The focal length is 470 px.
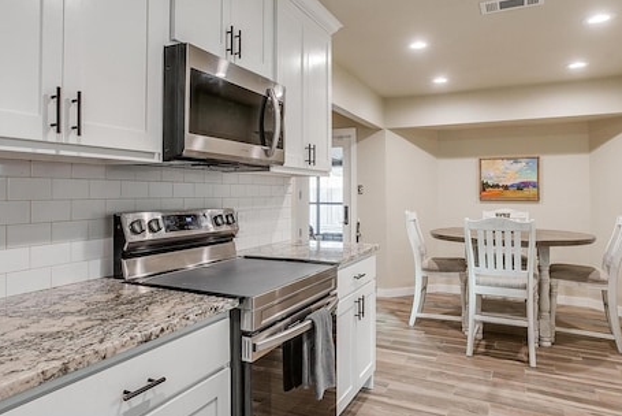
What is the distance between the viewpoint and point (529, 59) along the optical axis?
414cm

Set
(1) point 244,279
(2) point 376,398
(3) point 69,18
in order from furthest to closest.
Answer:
(2) point 376,398, (1) point 244,279, (3) point 69,18

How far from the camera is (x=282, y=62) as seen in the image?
2.45m

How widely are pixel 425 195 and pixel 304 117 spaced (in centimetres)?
364

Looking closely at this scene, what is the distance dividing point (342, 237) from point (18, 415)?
5140 mm

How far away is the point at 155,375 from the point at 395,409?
198 centimetres

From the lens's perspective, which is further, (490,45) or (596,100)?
(596,100)

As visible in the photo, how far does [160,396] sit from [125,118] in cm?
86

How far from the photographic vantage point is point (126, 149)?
4.89 ft

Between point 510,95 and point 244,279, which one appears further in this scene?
point 510,95

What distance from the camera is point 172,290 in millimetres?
1530

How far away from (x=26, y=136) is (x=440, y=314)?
4418mm

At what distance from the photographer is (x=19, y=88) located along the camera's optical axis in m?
1.15

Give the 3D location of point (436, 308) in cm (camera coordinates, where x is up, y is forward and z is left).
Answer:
(-109, 513, -135)

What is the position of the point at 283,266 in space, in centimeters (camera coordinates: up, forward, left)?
(-26, 211, 13)

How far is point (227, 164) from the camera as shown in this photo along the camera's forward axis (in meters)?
2.00

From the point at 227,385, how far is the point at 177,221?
2.66ft

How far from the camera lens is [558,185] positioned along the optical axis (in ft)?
18.3

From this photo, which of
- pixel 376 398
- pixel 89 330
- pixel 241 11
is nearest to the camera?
pixel 89 330

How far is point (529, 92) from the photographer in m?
5.07

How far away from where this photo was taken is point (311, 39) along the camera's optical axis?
279 centimetres

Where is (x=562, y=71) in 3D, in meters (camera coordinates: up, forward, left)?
(1.27, 4.55, -2.35)

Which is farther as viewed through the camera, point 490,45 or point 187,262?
point 490,45
